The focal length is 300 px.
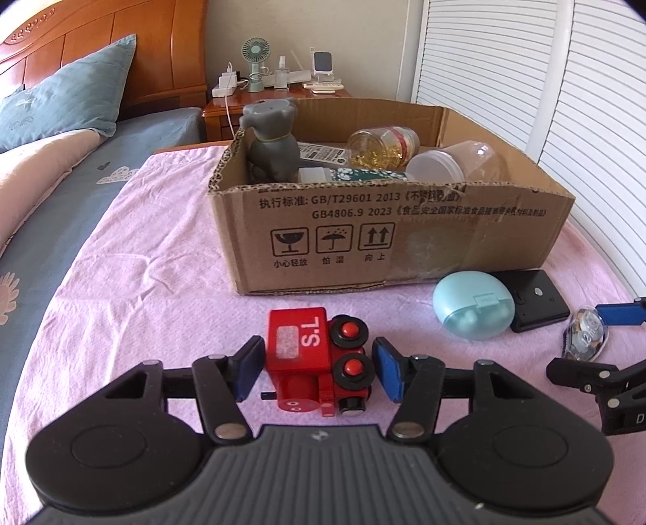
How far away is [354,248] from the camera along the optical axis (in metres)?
0.169

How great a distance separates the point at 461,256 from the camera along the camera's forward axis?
0.184m

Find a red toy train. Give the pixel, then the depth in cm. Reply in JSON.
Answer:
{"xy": [314, 353], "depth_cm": 12.6}

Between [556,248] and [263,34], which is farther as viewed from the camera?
[263,34]

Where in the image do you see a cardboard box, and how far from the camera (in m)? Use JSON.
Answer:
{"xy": [403, 234], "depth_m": 0.167}

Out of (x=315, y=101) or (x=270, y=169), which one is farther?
(x=315, y=101)

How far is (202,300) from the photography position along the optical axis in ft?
0.600

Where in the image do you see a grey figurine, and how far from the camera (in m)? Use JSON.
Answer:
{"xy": [272, 141], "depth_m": 0.216}

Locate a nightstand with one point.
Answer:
[279, 94]

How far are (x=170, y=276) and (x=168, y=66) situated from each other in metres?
0.983

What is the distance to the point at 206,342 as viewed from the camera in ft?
0.540

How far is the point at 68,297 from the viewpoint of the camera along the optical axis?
178 millimetres

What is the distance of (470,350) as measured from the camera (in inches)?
6.46

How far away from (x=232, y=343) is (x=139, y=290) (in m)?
0.086

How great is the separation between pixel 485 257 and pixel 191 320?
0.200 metres

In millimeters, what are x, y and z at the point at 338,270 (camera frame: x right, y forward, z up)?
(12, 181, 1)

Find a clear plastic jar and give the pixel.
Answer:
[456,163]

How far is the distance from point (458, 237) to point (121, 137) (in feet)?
2.928

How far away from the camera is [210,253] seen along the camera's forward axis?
0.710 ft

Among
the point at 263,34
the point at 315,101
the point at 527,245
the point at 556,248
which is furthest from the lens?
the point at 263,34

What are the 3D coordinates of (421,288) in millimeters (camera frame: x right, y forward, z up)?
(70, 199, -12)

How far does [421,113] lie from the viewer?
1.115ft
